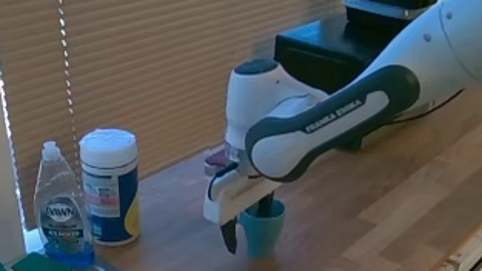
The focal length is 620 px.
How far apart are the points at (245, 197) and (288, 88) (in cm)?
21.2
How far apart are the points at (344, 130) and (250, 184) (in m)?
0.27
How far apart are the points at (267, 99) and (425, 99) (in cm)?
24.1
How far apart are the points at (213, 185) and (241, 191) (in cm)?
6.7
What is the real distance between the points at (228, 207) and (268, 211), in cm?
14.5
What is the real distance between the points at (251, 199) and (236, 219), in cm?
4.4
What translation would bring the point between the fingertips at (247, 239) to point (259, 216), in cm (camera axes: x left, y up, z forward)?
-2.4, 4.3, 0.7
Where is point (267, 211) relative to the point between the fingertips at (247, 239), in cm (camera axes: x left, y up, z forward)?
-3.5, 5.2, -1.1
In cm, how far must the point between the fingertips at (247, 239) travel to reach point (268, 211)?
6.5
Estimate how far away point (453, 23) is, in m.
0.72
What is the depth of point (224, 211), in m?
1.03
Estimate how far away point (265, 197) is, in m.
1.12
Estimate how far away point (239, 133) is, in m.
0.98
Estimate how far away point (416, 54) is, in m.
0.75
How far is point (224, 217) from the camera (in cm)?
103.3
